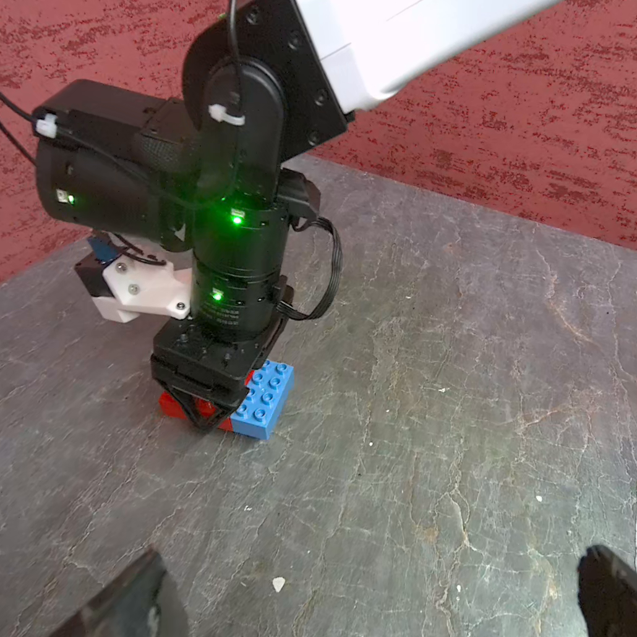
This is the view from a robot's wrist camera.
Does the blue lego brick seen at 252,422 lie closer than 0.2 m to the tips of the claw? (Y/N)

N.

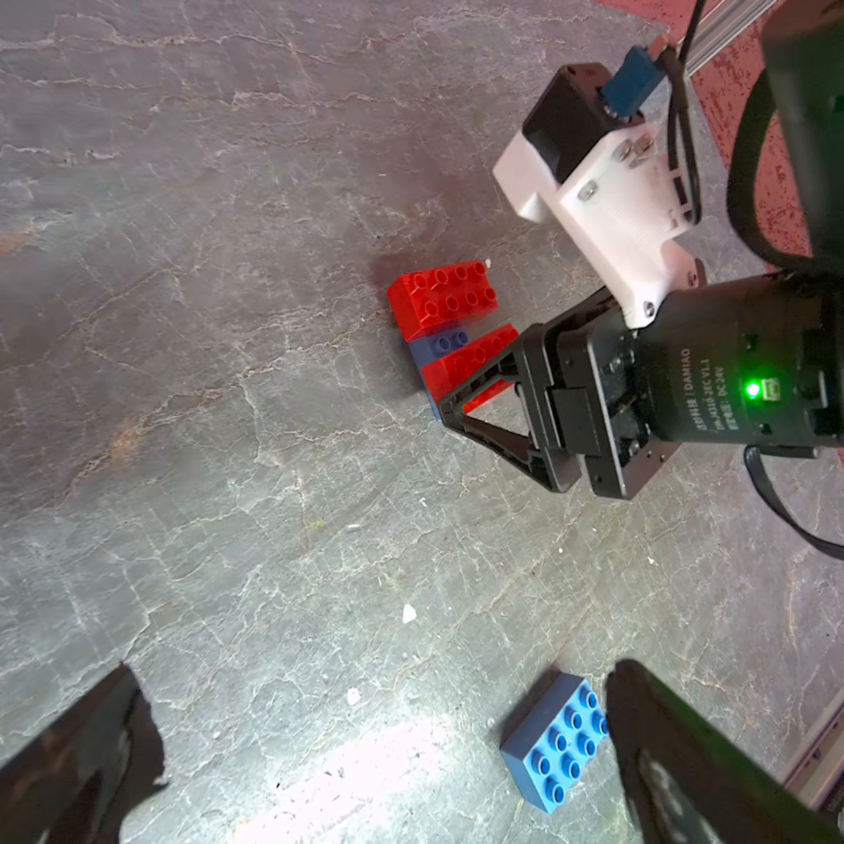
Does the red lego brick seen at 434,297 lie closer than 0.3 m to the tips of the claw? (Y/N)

Y.

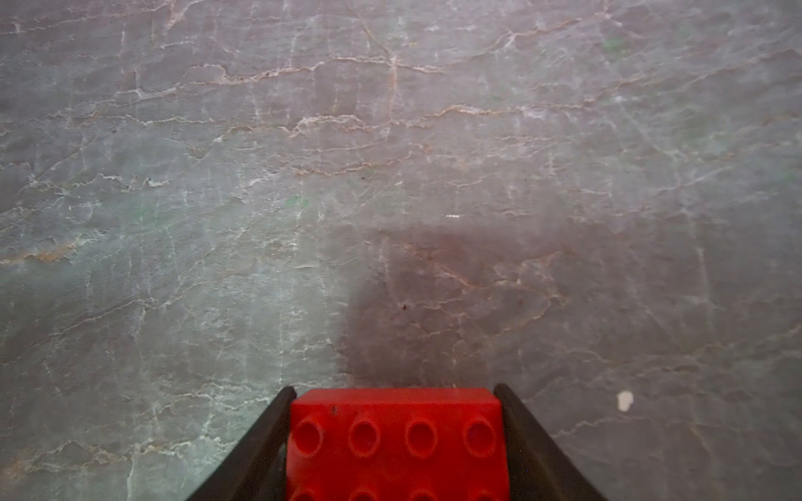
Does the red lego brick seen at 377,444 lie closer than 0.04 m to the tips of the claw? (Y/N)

Y.

